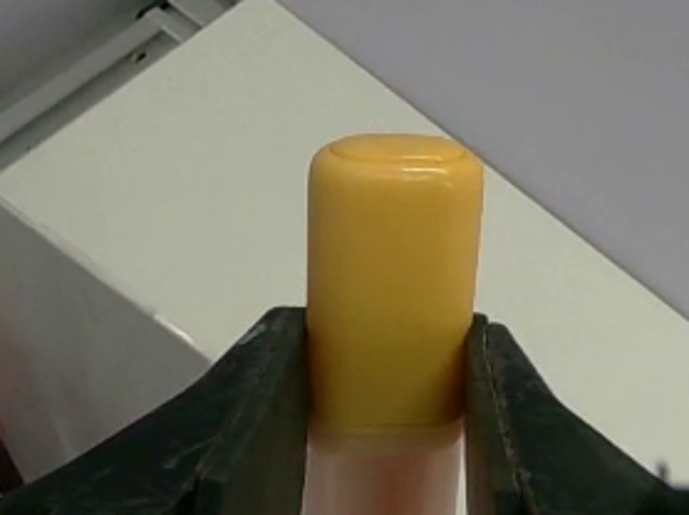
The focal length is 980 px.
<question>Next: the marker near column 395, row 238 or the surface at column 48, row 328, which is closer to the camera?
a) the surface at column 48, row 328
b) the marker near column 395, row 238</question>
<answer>b)</answer>
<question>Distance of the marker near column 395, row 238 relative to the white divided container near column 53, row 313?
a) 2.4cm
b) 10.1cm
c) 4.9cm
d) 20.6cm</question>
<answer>b)</answer>
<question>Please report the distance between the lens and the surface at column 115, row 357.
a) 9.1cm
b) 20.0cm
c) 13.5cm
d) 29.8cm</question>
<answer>b)</answer>
